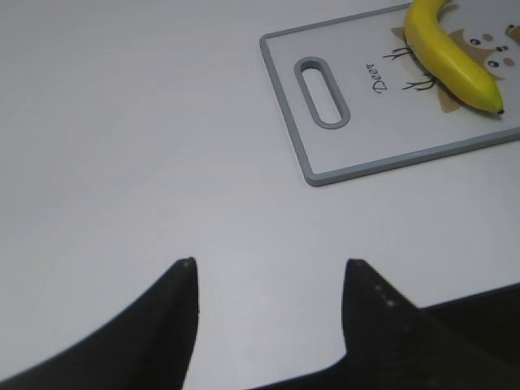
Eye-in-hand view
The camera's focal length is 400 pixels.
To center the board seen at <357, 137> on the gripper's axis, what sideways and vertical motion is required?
9.3 centimeters right, 2.6 centimeters down
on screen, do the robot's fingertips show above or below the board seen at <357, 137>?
Below
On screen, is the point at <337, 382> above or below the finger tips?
Below
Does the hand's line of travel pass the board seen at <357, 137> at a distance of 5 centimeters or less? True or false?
False
